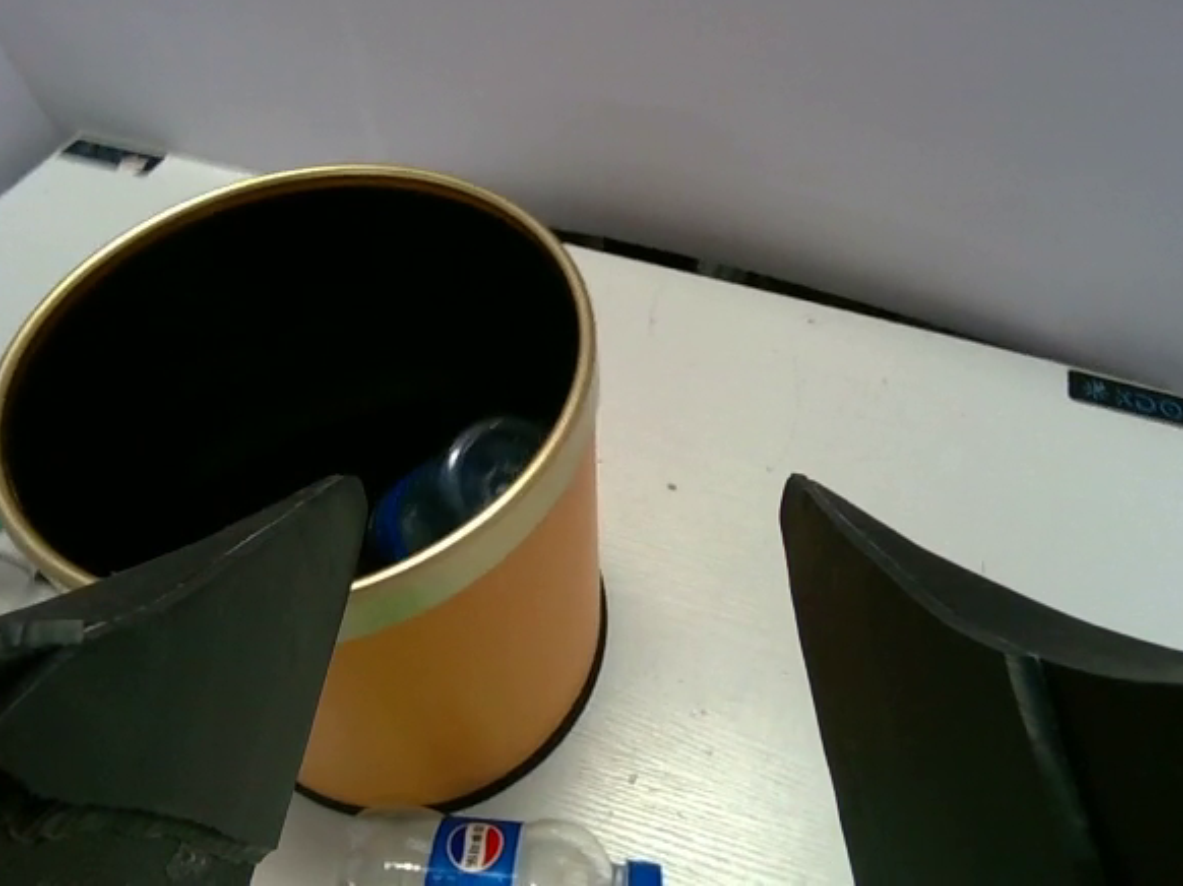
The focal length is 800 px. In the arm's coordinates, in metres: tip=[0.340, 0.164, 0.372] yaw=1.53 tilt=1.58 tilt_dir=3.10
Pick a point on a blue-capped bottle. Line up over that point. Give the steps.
Blue-capped bottle: pixel (397, 846)
Where the gripper would land: (596, 856)
Error right in the picture ~ -0.098 m
Error up in the picture ~ 0.000 m
Picture right, in the arm's axes = (cos(yaw), sin(yaw)) = (cos(1.53), sin(1.53)) = (0.041, 0.999)
Picture up, in the arm's axes = (-sin(yaw), cos(yaw)) = (-0.999, 0.041)
Move = error right * picture right + error up * picture up = -0.098 * (0.041, 0.999) + 0.000 * (-0.999, 0.041) = (-0.004, -0.098) m
Goal = tip + move = (0.340, 0.164) + (-0.004, -0.098) = (0.336, 0.066) m
Distance to move = sqrt((-0.004)**2 + (-0.098)**2) = 0.098 m
Lined up before the move (within 0.02 m)? 0.098 >= 0.02, so no
